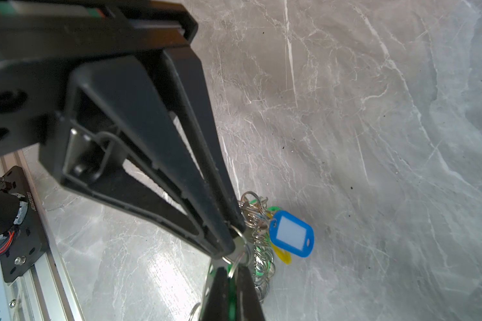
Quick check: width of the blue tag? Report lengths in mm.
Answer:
My estimate is 22 millimetres.
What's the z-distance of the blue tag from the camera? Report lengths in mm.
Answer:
Depth: 149 millimetres.
